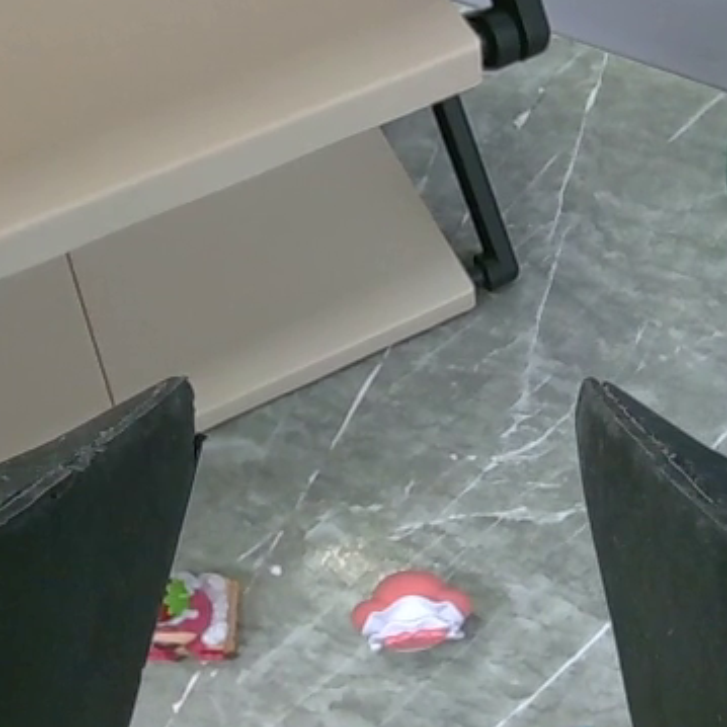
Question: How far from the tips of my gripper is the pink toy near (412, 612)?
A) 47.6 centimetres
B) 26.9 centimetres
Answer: B

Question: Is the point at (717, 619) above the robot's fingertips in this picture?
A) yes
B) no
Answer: B

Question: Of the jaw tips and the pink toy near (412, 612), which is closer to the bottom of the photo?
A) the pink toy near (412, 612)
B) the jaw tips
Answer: A

